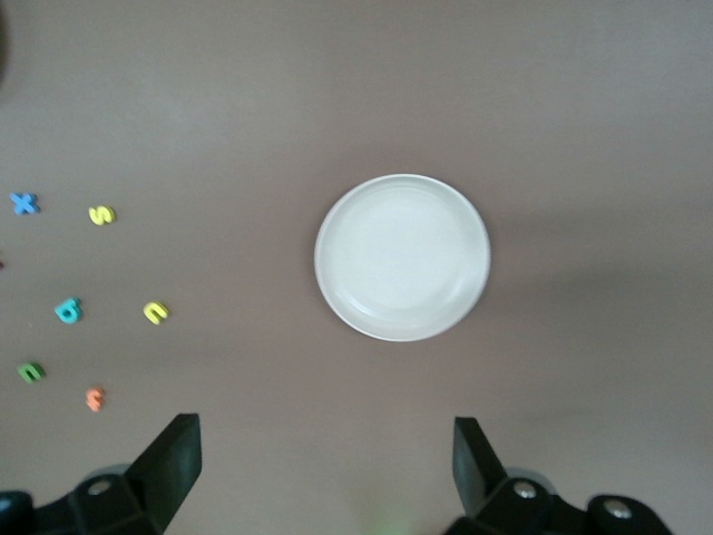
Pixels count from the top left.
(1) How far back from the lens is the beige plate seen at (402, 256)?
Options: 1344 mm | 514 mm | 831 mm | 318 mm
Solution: 514 mm
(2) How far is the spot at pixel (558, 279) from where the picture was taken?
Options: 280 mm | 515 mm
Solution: 515 mm
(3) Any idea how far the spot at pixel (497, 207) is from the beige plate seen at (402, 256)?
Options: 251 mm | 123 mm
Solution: 123 mm
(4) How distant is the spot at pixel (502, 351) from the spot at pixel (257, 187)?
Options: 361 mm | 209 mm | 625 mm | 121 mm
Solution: 361 mm
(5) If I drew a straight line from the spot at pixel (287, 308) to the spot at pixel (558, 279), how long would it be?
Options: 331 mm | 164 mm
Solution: 331 mm
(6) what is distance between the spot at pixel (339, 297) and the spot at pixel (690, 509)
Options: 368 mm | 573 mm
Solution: 573 mm
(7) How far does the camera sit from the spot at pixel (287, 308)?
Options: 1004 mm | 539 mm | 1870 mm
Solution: 539 mm
